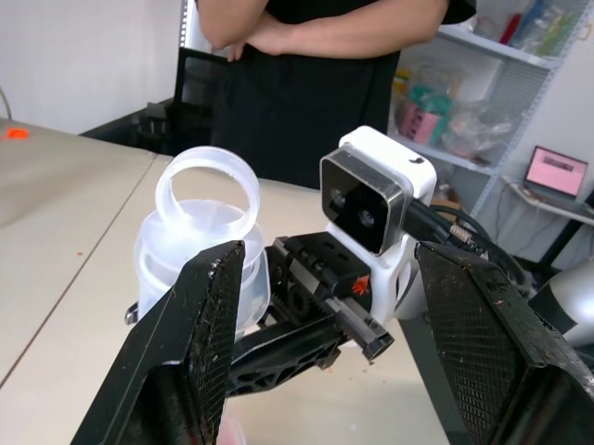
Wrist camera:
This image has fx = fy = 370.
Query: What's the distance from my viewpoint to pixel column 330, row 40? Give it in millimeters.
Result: 617mm
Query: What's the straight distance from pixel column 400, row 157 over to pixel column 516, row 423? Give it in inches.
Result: 4.5in
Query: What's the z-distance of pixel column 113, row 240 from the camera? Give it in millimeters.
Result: 449mm
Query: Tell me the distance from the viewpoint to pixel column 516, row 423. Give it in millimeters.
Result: 63mm
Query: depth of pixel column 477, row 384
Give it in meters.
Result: 0.073m
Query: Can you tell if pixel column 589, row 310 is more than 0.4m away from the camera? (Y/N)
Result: N
